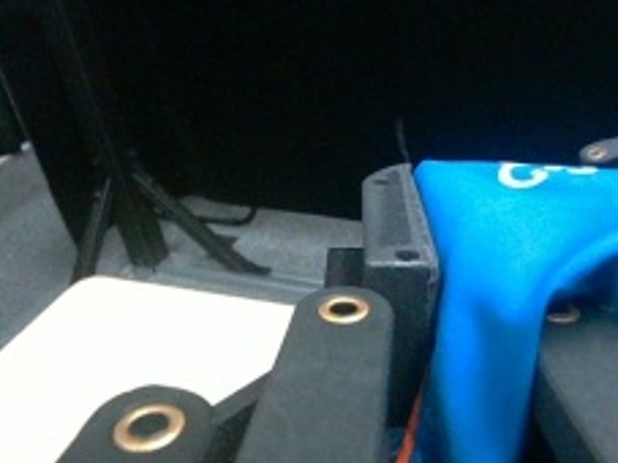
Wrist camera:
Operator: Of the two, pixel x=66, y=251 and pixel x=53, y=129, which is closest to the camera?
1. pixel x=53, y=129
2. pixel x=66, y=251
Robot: 1
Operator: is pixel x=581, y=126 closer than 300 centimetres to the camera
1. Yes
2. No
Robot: 1
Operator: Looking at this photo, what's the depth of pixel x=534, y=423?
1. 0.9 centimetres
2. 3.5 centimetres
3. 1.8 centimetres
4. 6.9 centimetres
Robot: 4
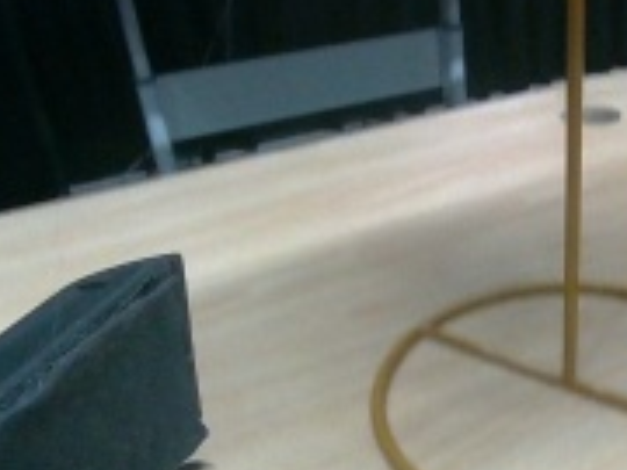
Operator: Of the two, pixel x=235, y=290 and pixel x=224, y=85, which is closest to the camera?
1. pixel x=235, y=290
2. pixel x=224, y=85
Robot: 1
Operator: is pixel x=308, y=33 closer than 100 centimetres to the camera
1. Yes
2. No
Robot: 2
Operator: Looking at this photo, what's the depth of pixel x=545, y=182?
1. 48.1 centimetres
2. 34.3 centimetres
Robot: 1
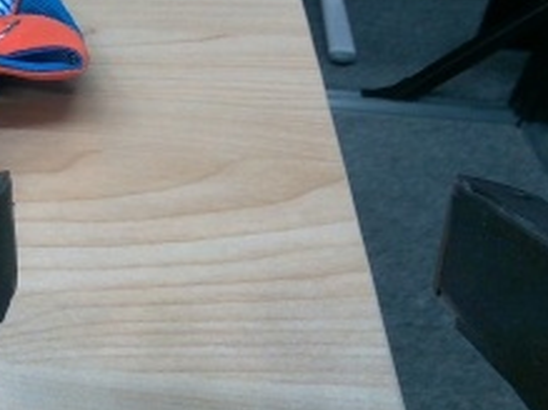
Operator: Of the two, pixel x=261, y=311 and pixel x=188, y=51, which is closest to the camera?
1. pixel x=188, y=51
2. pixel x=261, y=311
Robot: 2
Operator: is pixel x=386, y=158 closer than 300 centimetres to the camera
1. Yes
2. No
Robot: 1
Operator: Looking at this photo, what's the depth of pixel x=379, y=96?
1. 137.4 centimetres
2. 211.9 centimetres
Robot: 1
